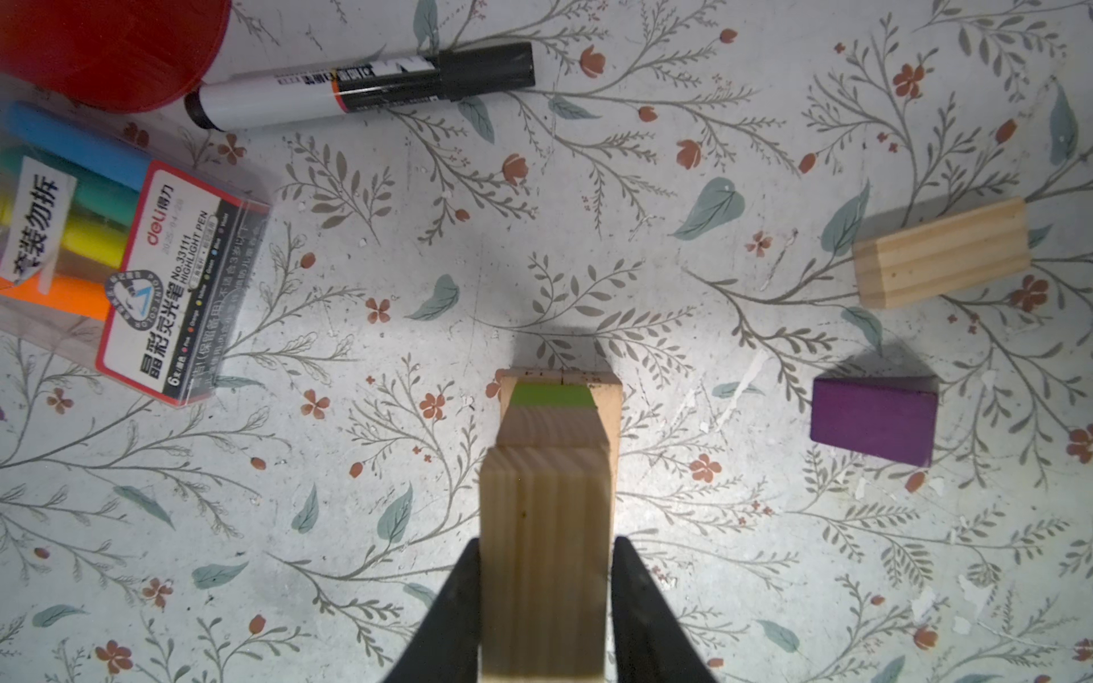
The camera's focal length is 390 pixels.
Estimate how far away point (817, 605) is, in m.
0.20
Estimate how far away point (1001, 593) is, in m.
0.19
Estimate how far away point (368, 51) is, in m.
0.17
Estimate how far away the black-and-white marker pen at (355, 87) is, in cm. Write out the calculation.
Actual size ~ 14.4 cm
Edge pixels: (186, 110), (532, 63)
Size in the image = sqrt((532 - 186)**2 + (110 - 63)**2) = 349 px
Distance from the camera = focal length * actual size / size in the image = 390 * 14.4 / 349 = 16.1 cm
